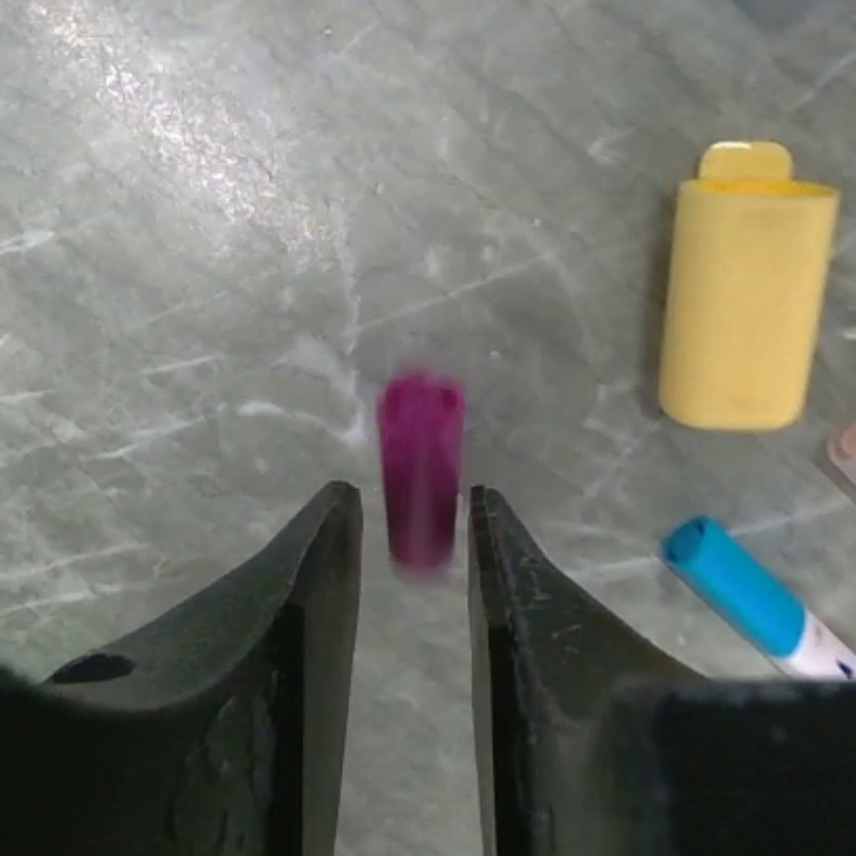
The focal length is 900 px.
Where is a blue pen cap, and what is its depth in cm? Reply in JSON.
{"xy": [717, 566], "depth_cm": 17.0}
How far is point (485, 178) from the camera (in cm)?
15.1
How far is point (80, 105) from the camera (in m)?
0.150
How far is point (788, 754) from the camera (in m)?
0.032
